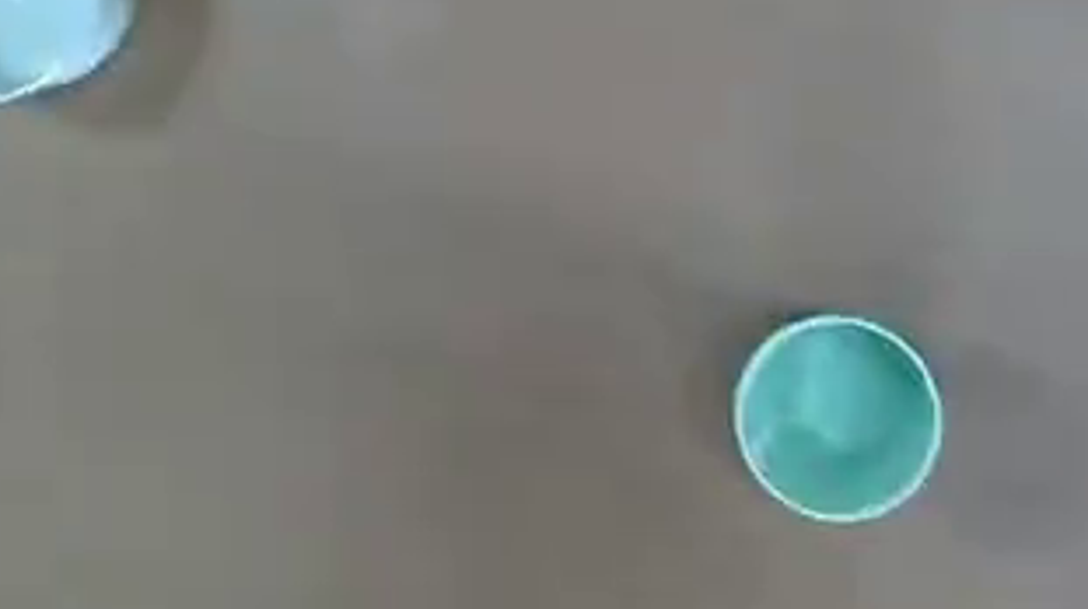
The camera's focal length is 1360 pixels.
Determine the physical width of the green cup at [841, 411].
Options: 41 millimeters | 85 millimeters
85 millimeters
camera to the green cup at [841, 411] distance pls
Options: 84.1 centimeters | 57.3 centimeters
57.3 centimeters
